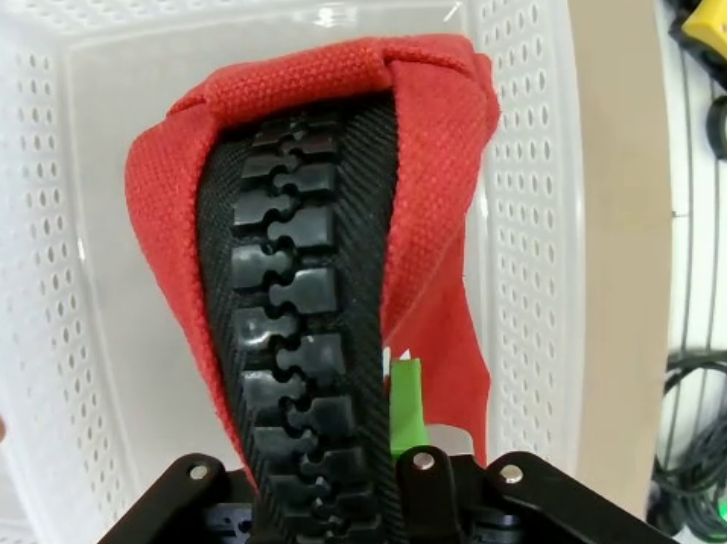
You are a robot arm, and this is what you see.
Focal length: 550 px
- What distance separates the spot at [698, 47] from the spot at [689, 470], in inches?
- roughly 14.5in
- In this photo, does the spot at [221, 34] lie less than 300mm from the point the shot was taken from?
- yes
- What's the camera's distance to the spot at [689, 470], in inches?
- roughly 17.0in
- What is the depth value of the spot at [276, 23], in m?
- roughly 0.219m
